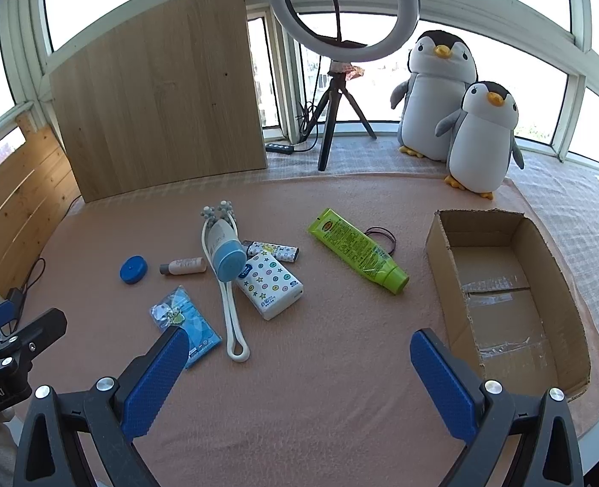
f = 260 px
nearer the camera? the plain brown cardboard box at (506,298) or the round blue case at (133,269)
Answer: the plain brown cardboard box
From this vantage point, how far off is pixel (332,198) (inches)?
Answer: 17.0 in
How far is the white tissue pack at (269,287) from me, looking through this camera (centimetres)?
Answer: 29.1 cm
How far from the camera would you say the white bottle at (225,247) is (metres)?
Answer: 0.290 m
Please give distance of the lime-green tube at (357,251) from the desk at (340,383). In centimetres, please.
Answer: 16.4 cm
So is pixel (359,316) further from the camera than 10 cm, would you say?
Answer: yes
